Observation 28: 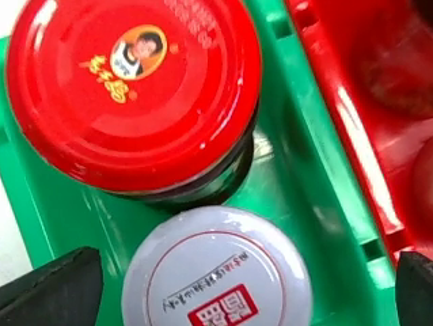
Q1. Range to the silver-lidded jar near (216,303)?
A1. 16 cm

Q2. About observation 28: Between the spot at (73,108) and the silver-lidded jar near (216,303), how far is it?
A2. 7 cm

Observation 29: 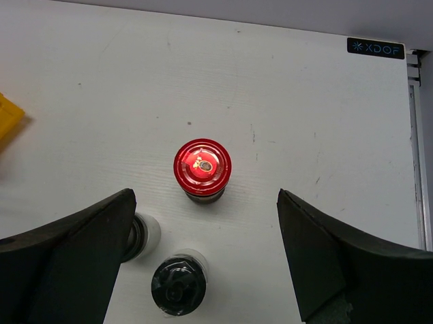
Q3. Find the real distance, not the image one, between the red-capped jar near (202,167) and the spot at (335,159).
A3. 26 cm

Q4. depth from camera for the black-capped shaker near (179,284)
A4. 29 cm

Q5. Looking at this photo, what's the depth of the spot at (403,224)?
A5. 42 cm

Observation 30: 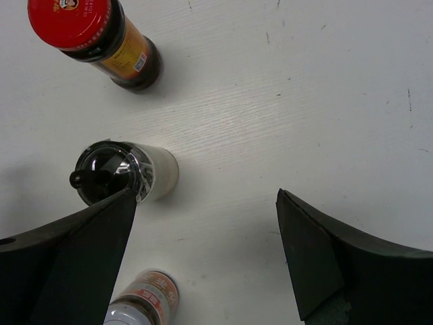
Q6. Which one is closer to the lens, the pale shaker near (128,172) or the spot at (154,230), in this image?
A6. The pale shaker near (128,172)

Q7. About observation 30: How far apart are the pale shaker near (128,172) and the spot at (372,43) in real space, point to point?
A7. 30 cm

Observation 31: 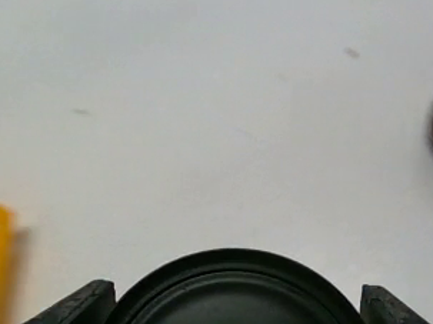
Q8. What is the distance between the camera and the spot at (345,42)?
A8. 43 cm

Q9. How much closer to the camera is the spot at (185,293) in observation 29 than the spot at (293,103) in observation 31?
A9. 12 cm

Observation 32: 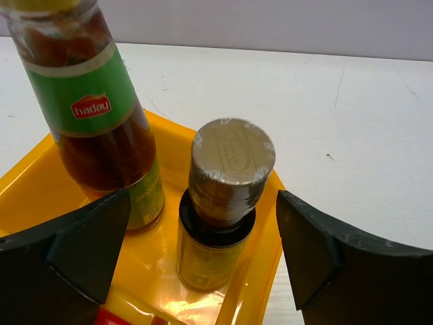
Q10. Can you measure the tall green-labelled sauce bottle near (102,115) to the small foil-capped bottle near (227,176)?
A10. 6 cm

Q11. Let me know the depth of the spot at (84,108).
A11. 11 cm

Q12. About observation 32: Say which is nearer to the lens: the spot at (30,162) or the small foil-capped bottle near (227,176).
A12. The small foil-capped bottle near (227,176)

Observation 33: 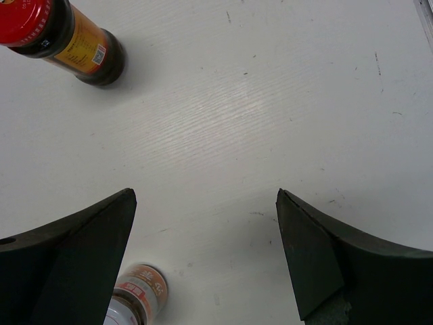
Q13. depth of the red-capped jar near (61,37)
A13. 22 cm

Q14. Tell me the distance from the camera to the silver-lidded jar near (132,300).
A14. 25 cm

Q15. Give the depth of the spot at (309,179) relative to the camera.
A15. 30 cm

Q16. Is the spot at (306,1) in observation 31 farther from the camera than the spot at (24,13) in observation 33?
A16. Yes

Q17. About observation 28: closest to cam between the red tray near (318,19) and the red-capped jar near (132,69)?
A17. The red-capped jar

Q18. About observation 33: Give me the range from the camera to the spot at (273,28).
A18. 30 cm

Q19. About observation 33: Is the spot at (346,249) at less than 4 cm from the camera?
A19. No

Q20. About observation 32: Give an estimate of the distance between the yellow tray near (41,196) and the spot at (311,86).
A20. 31 cm

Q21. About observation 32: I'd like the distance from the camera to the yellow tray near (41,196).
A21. 18 cm

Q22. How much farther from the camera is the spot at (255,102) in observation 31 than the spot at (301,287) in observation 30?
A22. 31 cm

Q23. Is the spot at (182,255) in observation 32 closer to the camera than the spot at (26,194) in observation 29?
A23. Yes

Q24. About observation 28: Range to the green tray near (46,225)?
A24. 20 cm

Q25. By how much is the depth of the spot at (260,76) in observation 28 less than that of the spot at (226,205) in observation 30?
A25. 17 cm

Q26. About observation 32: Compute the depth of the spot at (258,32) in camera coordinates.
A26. 34 cm

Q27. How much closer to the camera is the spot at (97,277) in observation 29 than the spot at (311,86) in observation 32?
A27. 23 cm

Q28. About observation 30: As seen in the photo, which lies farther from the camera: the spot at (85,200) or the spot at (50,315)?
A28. The spot at (85,200)

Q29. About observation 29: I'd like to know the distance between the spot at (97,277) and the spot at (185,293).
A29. 21 cm

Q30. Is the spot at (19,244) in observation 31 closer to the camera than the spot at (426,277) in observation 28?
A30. No

